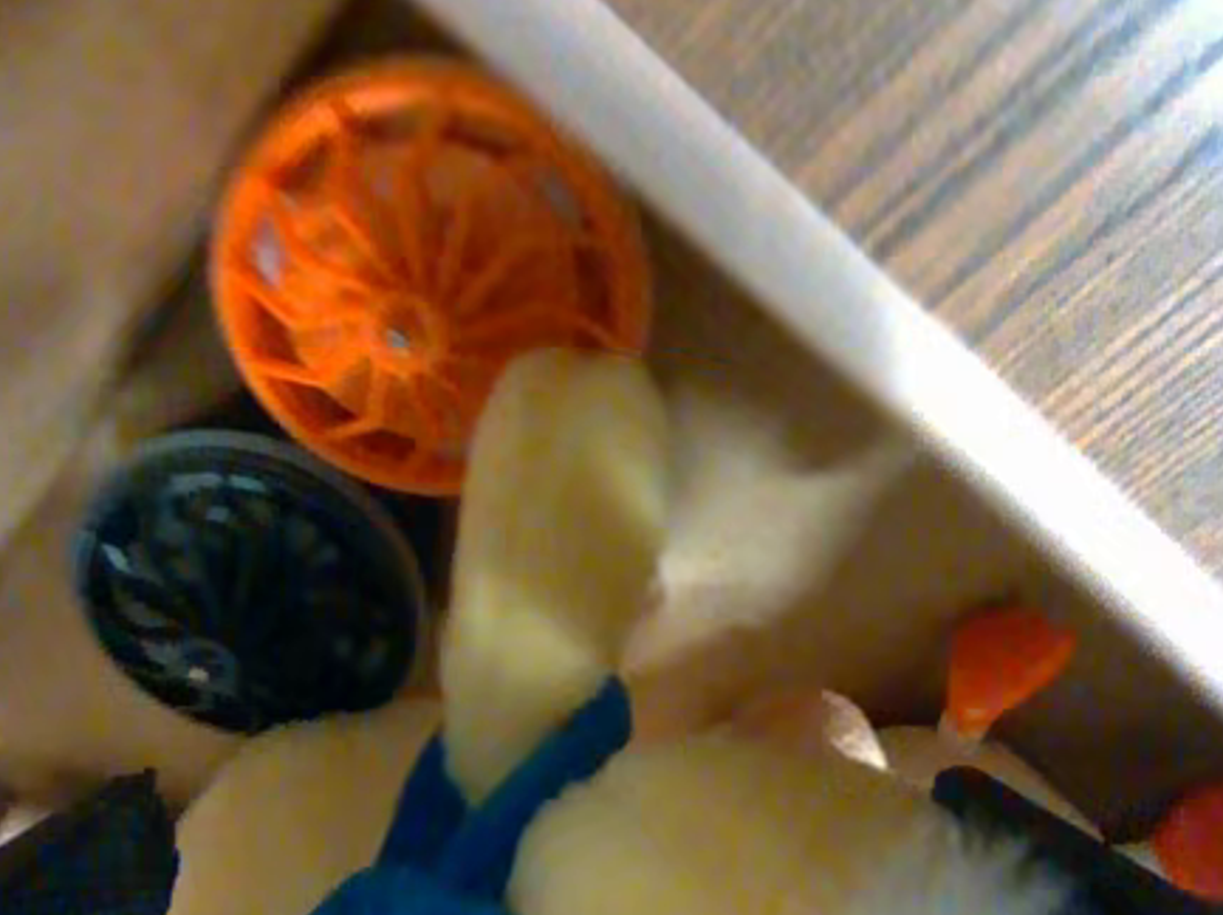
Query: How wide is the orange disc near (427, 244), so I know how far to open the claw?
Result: 0.05 meters.
